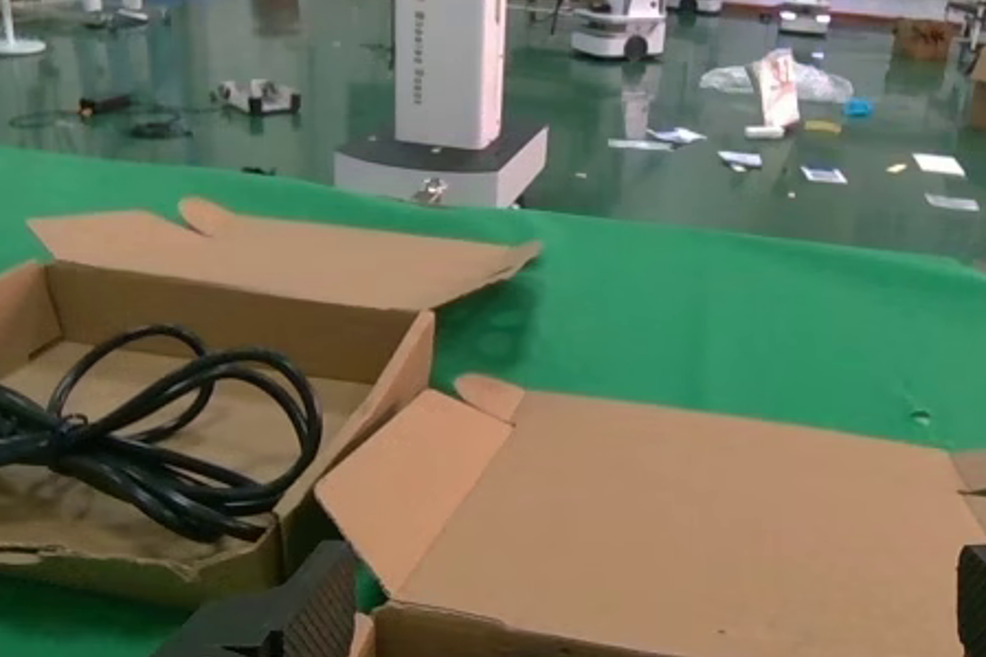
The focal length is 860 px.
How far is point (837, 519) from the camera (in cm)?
39.0
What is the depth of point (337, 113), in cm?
404.2
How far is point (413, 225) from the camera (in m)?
0.750
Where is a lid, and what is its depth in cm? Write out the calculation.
Pixel: (290, 258)
Opposite edges: (32, 220), (498, 281)
Size in the image = √((498 − 32)² + (281 − 220)²) = 470 px
True size ≈ 31.2 cm
Depth = focal length × true size ÷ size in the image = 860 × 31.2 ÷ 470 = 57.1 cm
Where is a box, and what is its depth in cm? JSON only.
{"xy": [326, 295], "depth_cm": 50.4}
